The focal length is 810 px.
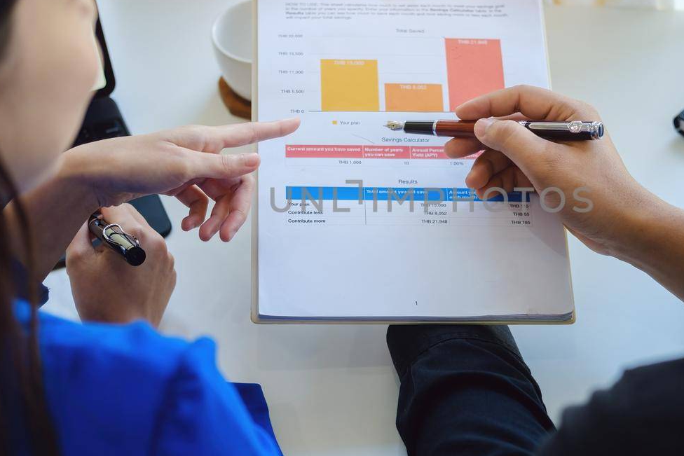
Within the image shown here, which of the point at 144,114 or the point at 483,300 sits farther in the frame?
the point at 144,114

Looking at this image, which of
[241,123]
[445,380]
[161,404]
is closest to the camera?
[161,404]

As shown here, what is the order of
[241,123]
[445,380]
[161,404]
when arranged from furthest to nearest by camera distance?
[241,123]
[445,380]
[161,404]

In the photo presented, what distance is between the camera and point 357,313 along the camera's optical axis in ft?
2.42

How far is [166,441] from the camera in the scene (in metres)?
0.50

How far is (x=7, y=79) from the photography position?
1.61ft

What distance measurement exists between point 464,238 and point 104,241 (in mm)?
328

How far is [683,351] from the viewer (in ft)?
2.50

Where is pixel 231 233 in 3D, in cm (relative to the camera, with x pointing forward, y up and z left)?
(79, 0, 10)

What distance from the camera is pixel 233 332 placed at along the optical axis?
795mm

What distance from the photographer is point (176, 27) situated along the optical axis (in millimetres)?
1071

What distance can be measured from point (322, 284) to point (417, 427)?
0.16 meters

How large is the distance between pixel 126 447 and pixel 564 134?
1.59 ft

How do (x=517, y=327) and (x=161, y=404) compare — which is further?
(x=517, y=327)

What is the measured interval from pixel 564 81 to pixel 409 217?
0.35 meters

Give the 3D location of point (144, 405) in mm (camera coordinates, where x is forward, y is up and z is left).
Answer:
(492, -103, 114)

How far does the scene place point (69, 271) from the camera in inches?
31.0

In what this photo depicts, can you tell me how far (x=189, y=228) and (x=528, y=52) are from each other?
0.40m

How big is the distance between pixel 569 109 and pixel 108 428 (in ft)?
1.70

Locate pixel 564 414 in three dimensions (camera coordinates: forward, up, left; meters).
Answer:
(0.50, -0.12, -0.14)

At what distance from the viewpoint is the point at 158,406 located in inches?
19.4

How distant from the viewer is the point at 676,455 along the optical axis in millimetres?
421

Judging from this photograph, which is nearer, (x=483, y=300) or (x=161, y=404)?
(x=161, y=404)
